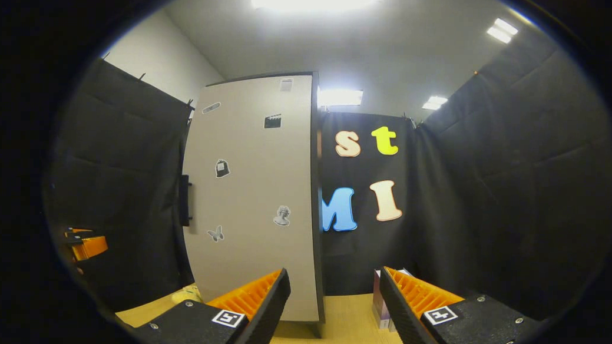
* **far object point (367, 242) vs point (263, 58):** point (263, 58)
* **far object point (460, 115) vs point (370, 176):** point (370, 176)
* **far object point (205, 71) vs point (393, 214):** point (205, 71)
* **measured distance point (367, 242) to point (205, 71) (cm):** 296.8
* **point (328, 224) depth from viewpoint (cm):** 105.2
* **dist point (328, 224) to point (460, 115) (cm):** 104.9
